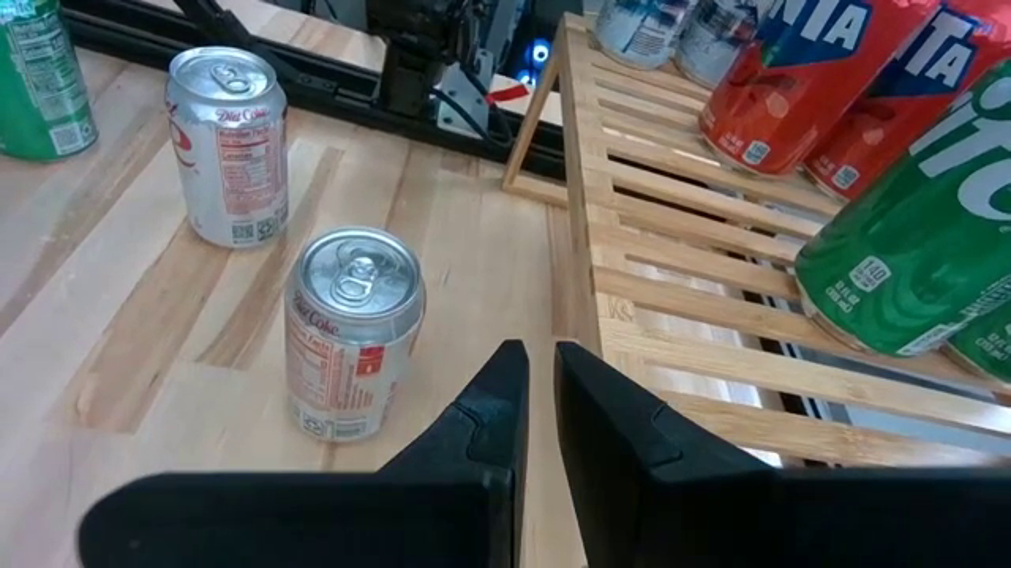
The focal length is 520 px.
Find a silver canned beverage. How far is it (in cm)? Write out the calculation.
Location: (637, 29)
Edge pixels: (596, 34), (676, 34)
Apparent span = 676 - 596 = 80 px
True span: about 5.3 cm
Distance = focal length * true span / apparent span = 520 * 5.3 / 80 = 34.5 cm
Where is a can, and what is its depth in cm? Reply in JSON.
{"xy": [226, 103], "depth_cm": 28.2}
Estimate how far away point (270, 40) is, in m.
0.55
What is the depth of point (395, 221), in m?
0.43
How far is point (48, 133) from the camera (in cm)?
34.3
